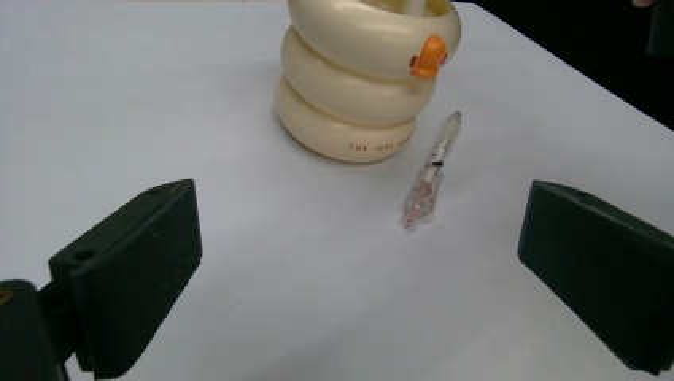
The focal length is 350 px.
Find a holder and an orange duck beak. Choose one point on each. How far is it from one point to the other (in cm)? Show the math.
Holder: at (366, 78), depth ~ 18.7 cm
Orange duck beak: at (429, 56), depth ~ 17.3 cm
Difference across the image ~ 3.2 cm
Depth difference = 18.7 - 17.3 = 1.4 cm
Distance = sqrt(difference across the image**2 + depth difference**2) = sqrt(3.2**2 + 1.4**2) = 3.5 cm
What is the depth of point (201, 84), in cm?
25.1
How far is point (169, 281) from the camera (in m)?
0.076
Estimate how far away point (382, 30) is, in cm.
16.5
